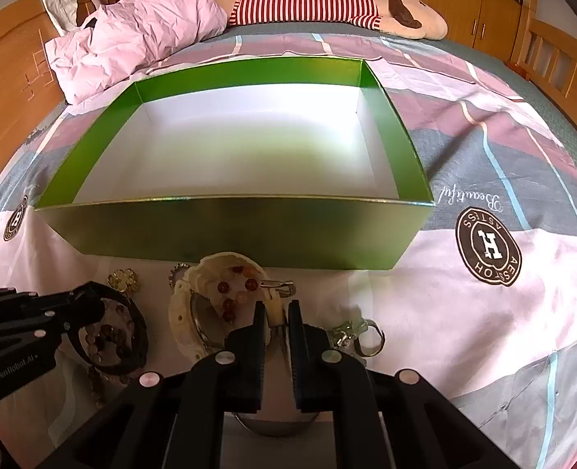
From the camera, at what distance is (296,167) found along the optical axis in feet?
0.73

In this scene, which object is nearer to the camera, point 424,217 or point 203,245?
point 424,217

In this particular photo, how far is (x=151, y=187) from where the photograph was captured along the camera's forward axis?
0.22 meters

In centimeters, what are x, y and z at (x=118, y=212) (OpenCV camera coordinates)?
(-9.9, -1.4, 12.2)

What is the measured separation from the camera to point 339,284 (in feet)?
0.53

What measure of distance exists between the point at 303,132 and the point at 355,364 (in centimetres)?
23.5

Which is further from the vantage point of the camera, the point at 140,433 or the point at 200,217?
the point at 200,217

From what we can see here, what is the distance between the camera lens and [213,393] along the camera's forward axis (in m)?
0.06

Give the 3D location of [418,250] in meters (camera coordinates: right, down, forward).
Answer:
(0.100, 0.011, 0.174)

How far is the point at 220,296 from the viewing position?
0.440 ft

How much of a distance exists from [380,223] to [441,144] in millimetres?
211

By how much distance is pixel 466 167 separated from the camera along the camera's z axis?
0.723ft

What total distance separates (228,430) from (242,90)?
0.32m

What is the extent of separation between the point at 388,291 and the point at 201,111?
0.28m

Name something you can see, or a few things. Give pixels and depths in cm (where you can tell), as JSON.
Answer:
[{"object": "bead bracelet", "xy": [238, 289]}, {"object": "cream wristwatch", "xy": [205, 305], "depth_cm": 12.6}]

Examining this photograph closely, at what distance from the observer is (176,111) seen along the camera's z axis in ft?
0.90

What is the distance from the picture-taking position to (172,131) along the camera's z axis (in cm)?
27.1
